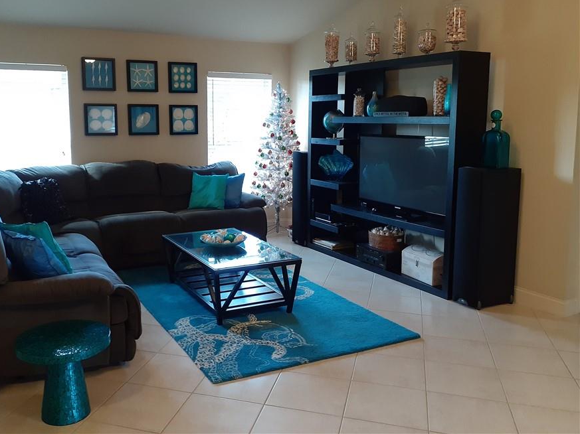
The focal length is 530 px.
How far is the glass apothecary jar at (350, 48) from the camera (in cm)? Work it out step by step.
Opposite edges: (350, 36), (350, 63)
Real span ~ 28.7 cm
Span in pixels = 63 - 36 = 27 px
Depth = focal length * real span / span in pixels = 530 * 28.7 / 27 = 563.4 cm
